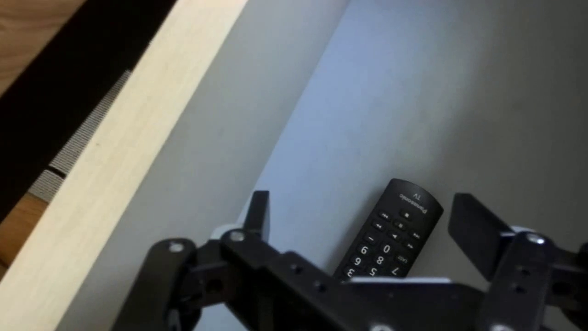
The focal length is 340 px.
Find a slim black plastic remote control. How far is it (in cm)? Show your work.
Location: (390, 238)
Edge pixels: (364, 223), (417, 256)
Span in pixels = √((417 - 364)² + (256 - 223)²) = 62 px
True span ≈ 4.8 cm
Distance from the camera = focal length × true span / span in pixels = 340 × 4.8 / 62 = 26.3 cm
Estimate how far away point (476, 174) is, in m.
0.305
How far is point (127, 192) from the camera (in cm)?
12.5
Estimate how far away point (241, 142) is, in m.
0.218
